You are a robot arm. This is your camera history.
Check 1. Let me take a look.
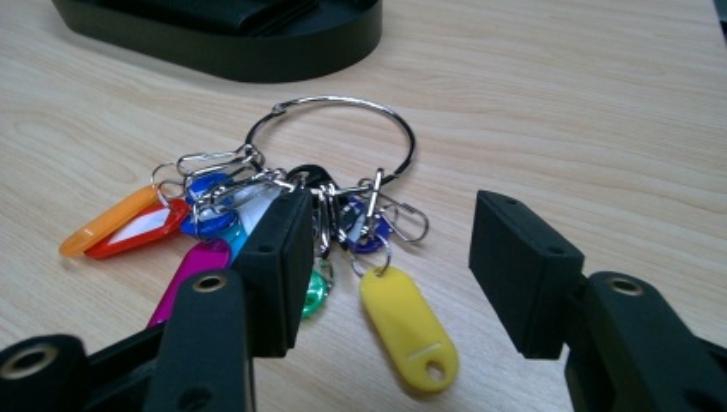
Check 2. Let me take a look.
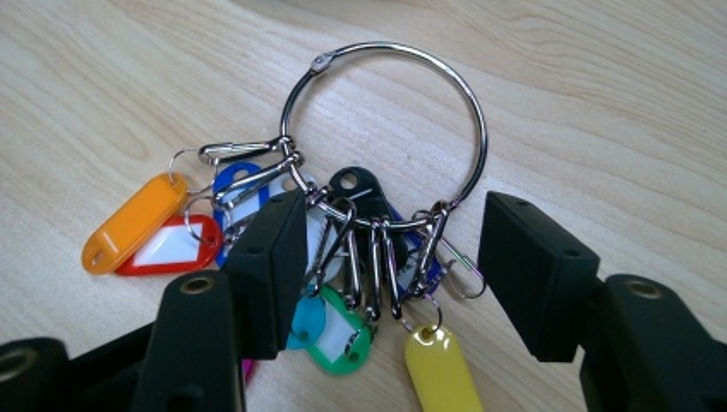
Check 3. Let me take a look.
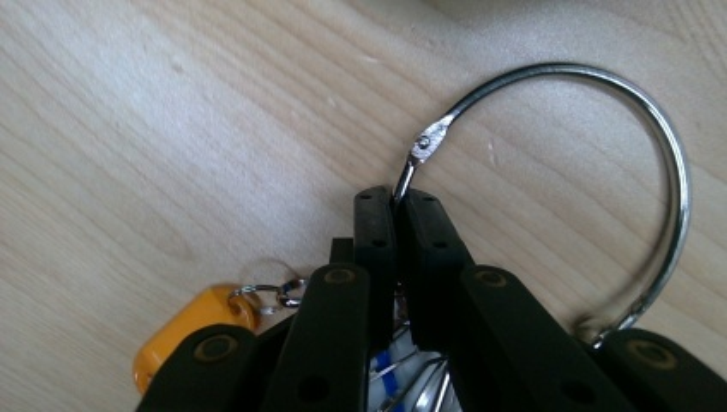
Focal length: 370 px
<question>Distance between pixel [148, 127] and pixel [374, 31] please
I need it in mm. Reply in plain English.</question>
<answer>Measured in 3D, the distance from pixel [148, 127] to pixel [374, 31] is 66 millimetres.</answer>
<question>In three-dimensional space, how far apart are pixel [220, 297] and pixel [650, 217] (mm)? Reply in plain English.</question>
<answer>The vector from pixel [220, 297] to pixel [650, 217] has a length of 130 millimetres.</answer>
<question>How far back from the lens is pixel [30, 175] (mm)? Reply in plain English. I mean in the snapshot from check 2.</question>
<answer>The distance from the camera to pixel [30, 175] is 149 millimetres.</answer>
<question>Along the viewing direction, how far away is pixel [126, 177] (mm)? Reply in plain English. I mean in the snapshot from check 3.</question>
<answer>Looking through the camera, pixel [126, 177] is about 105 millimetres away.</answer>
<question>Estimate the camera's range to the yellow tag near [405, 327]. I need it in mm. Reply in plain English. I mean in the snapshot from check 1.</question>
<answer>From where the picture was taken, the yellow tag near [405, 327] is about 127 millimetres away.</answer>
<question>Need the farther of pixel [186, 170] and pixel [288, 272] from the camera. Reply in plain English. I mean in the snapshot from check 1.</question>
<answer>Comparing pixel [288, 272] and pixel [186, 170], the more distant object is pixel [186, 170].</answer>
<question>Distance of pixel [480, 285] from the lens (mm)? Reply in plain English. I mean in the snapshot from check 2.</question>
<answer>The estimated depth of pixel [480, 285] from the camera is 149 millimetres.</answer>
